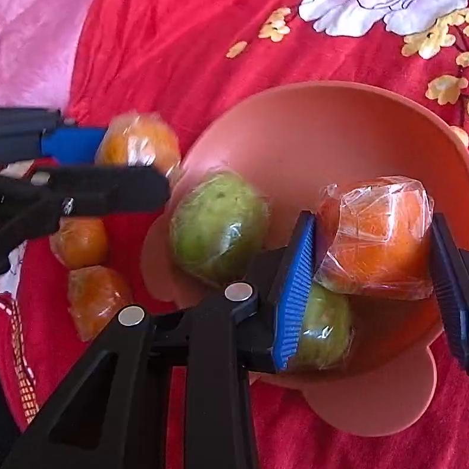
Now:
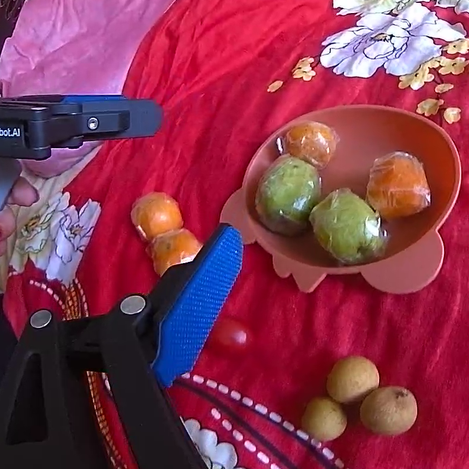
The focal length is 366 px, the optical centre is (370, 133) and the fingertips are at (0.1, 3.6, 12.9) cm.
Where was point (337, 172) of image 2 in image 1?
[295, 192]
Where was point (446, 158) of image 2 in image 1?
[462, 187]
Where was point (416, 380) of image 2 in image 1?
out of view
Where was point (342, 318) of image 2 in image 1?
[281, 433]
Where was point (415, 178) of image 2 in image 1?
[406, 226]
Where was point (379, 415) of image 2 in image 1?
out of view
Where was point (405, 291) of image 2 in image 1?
[368, 434]
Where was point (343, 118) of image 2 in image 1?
[309, 105]
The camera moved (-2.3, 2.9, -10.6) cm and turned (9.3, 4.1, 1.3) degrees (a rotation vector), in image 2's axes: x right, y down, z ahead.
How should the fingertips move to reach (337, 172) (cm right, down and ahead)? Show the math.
In image 1: (295, 192)
Lens distortion: small
With the camera's turn undone = (295, 192) rotated by (-9.3, -4.1, -1.3) degrees = (266, 259)
Disparity in y = 259 - 172 = 87 px
Pixels from centre = 259 - 133 = 126 px
Depth = (focal length * move down - pixels from centre * move ahead) / disparity = (366 * 2.9 - 126 * (-10.6)) / 87 = (1061.4 - (-1335.6)) / 87 = 2397 / 87 = 27.6 cm
Right of the camera = (x - centre x) * depth / focal length = (337 - 370) * 27.6 / 366 = -2.5 cm
Down from the camera = (y - centre y) * depth / focal length = (172 - 133) * 27.6 / 366 = 2.9 cm
Offset = (right, down, depth) - fingertips = (-2.5, 2.9, 27.6) - (0.1, 3.6, 12.9) = (-2.6, -0.7, 14.7) cm
Would the fingertips close on that exact spot? no
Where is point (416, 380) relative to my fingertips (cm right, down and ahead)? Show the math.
In image 1: out of view, so can't triangulate
Depth by eye ~ 14.9 cm
Right of the camera ~ 2.2 cm
Down from the camera ~ 12.2 cm
Offset = (right, down, depth) - fingertips = (2.2, 12.2, 14.9) - (0.1, 3.6, 12.9) = (2.1, 8.6, 2.0) cm
Would the fingertips close on that exact spot? no
